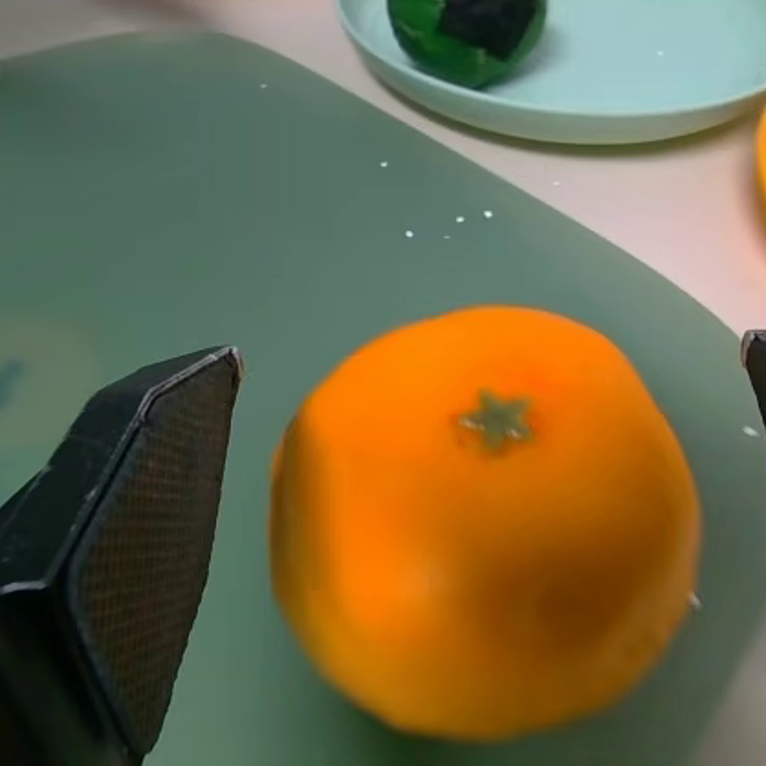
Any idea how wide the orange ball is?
It measures about 6.5cm.

